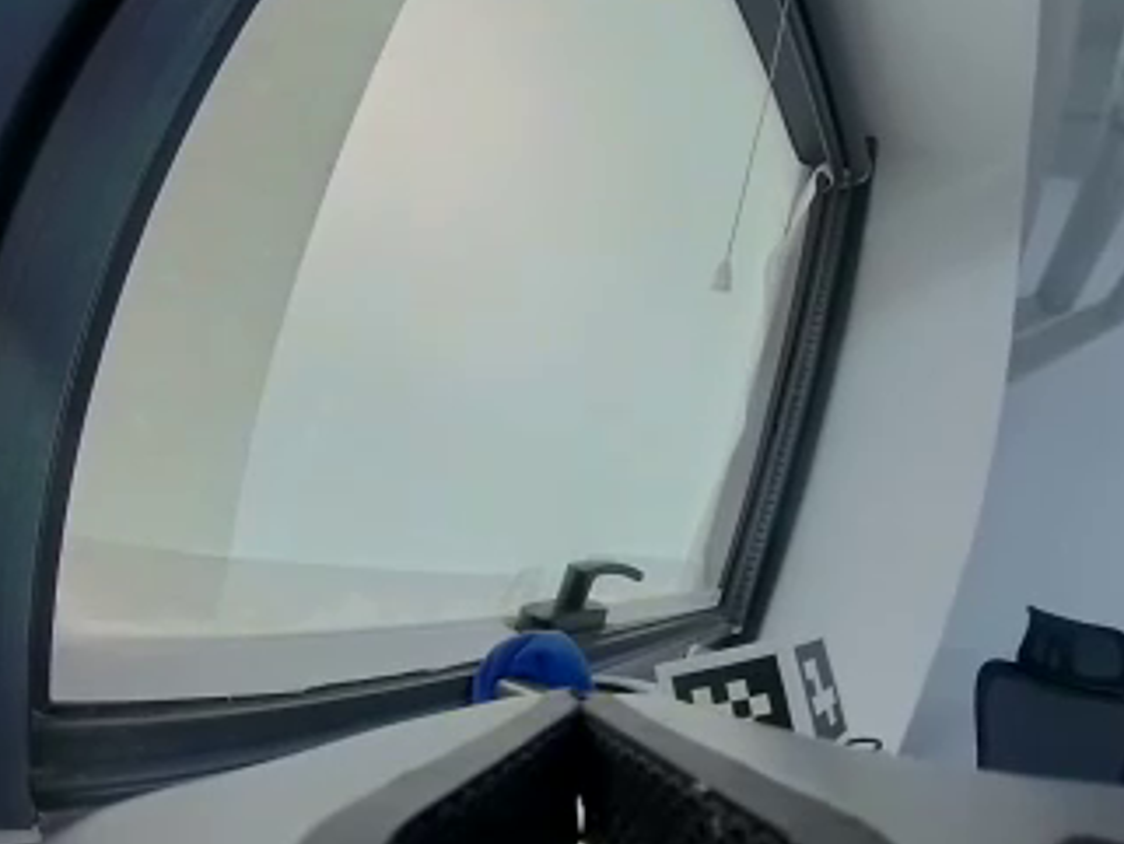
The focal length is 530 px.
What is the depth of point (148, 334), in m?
0.190
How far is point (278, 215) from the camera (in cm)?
22.4
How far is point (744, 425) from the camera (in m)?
0.757
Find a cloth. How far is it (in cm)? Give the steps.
Pixel: (533, 667)
Edge pixels: (482, 667), (587, 660)
Size in pixels = sqrt((587 - 482)**2 + (667 - 660)**2) = 105 px
Real size ~ 6.6 cm
Distance = focal length * real size / size in pixels = 530 * 6.6 / 105 = 33.3 cm
